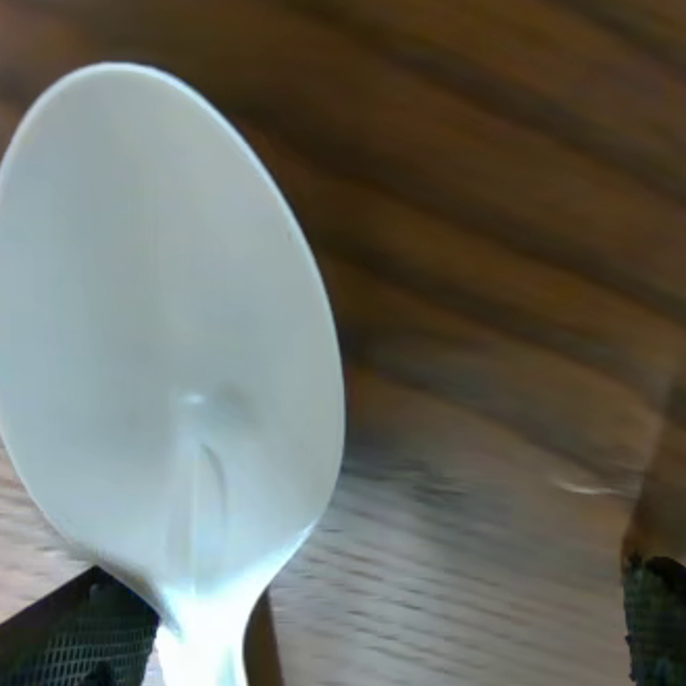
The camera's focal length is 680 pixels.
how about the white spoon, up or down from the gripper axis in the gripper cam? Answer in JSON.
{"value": "up"}
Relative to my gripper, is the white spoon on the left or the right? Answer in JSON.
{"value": "left"}
